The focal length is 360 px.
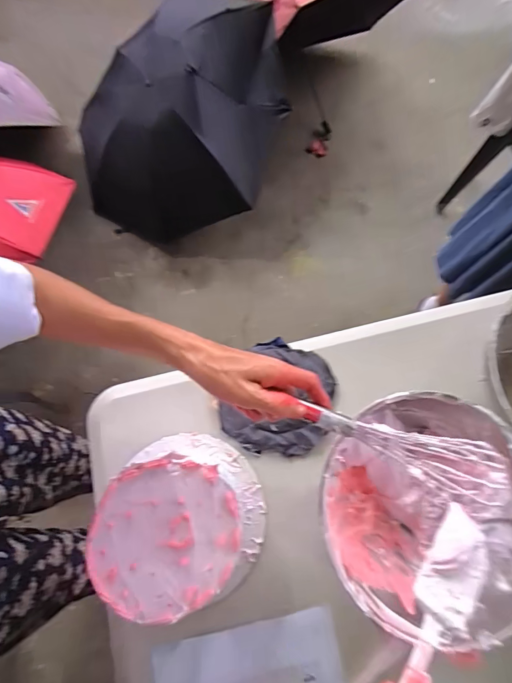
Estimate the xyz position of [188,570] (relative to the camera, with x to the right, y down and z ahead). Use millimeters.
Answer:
(-65, 224, 358)

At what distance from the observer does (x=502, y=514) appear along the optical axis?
407 millimetres

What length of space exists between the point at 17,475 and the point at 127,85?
1.222m

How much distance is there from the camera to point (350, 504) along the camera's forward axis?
1.433ft

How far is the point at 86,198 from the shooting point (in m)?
1.555

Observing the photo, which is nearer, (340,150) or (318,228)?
(318,228)

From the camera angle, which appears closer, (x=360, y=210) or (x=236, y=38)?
(x=236, y=38)

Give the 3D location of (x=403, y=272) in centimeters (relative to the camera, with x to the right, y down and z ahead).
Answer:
(51.3, -23.9, 123.1)

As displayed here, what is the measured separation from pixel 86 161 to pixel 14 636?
1.526 m

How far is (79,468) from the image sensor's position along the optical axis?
0.696 m

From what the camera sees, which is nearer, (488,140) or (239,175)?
(488,140)

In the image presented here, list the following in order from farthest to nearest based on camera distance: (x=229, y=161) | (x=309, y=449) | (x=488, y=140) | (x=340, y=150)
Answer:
(x=340, y=150), (x=229, y=161), (x=488, y=140), (x=309, y=449)

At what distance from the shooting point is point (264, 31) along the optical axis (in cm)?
115.1

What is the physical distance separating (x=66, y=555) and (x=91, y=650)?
0.636m

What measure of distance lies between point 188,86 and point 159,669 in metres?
1.370

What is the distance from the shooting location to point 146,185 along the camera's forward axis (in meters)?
1.486

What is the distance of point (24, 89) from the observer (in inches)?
53.58

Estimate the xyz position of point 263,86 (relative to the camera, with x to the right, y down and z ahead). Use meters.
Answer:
(0.028, -0.802, 1.150)

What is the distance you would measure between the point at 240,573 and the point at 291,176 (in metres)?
1.323

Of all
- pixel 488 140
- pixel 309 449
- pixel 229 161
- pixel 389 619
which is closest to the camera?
pixel 389 619

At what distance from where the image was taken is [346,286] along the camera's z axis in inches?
50.50

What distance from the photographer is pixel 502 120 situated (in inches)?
39.60

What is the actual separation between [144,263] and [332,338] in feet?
3.420
